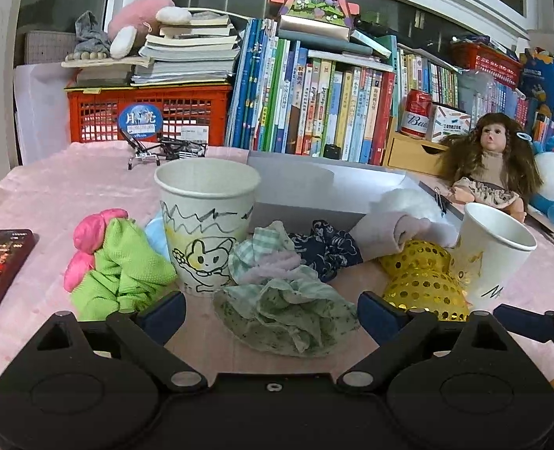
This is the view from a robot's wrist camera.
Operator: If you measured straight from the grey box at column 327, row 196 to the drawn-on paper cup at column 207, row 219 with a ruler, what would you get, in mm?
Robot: 182
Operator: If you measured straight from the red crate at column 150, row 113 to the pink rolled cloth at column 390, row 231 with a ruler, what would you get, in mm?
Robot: 534
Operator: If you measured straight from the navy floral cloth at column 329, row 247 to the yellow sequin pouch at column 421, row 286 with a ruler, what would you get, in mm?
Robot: 85
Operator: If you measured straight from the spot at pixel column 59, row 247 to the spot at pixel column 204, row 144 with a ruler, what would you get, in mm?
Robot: 372
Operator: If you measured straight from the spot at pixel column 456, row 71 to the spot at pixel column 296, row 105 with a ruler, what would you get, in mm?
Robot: 460
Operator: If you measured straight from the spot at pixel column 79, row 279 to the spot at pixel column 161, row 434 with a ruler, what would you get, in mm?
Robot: 163
